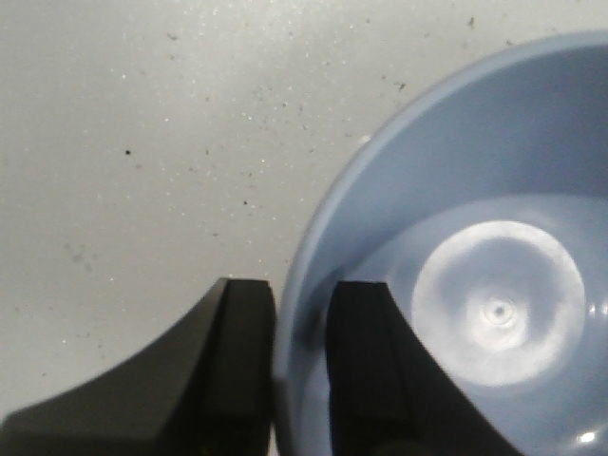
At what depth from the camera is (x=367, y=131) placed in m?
0.146

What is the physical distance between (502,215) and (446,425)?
8.8cm

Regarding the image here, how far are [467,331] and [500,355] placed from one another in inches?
0.50

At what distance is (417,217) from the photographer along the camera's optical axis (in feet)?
0.448

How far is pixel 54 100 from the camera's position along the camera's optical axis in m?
0.146

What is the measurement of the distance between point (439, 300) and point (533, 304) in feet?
0.094

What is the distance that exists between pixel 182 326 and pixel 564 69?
94 millimetres

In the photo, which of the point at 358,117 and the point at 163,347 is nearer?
the point at 163,347

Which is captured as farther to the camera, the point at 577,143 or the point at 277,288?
the point at 277,288

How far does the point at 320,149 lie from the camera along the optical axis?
14.6 centimetres

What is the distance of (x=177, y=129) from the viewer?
14.7 cm

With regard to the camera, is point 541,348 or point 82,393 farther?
point 541,348

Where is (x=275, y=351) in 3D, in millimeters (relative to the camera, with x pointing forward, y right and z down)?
(91, -6, 28)

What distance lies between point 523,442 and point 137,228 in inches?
5.44

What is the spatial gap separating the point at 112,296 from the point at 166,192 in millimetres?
38

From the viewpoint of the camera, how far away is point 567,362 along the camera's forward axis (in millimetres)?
145

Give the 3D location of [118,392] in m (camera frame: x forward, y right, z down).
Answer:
(0.068, -0.027, 0.027)

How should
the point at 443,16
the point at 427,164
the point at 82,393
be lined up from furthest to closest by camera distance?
the point at 443,16, the point at 427,164, the point at 82,393

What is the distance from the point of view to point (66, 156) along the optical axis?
14.7 cm

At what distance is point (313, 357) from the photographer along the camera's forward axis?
110 mm

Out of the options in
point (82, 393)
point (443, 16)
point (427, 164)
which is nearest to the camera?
point (82, 393)

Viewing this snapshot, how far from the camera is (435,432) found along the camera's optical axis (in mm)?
68

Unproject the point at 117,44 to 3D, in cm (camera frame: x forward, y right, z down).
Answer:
(14.6, -5.8, -5.0)
